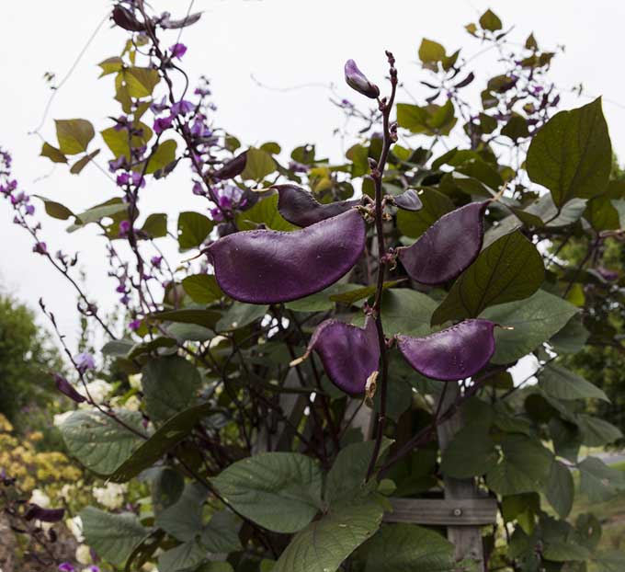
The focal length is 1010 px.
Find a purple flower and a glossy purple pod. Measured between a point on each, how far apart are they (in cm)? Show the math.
Purple flower: pixel (359, 81), depth ≈ 59.0 cm
Glossy purple pod: pixel (287, 258), depth ≈ 56.3 cm
Offset in the image plane ≈ 11.3 cm
Depth offset = 59.0 - 56.3 = 2.7 cm
Total distance = √(offset in the image plane² + depth offset²) = √(11.3² + 2.7²) = 11.6 cm
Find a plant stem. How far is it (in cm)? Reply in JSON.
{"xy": [381, 265], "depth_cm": 58.6}
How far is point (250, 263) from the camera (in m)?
0.567
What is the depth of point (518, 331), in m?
0.858
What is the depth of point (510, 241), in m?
0.698
